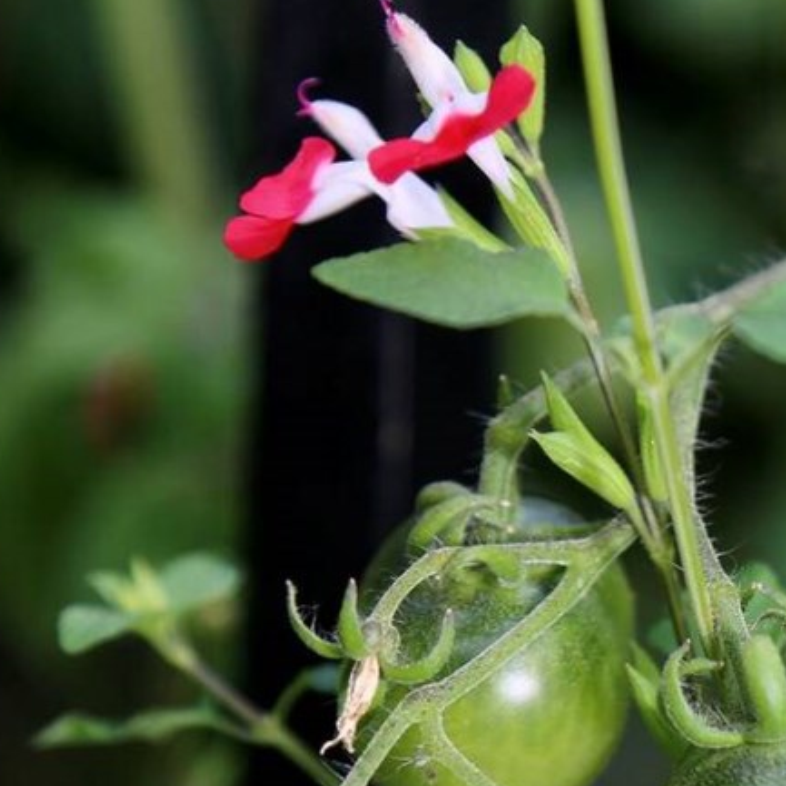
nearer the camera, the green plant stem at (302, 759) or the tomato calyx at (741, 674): tomato calyx
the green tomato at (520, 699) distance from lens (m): 0.28
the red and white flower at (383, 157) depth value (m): 0.25
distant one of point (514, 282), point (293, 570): point (293, 570)
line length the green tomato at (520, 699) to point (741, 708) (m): 0.02
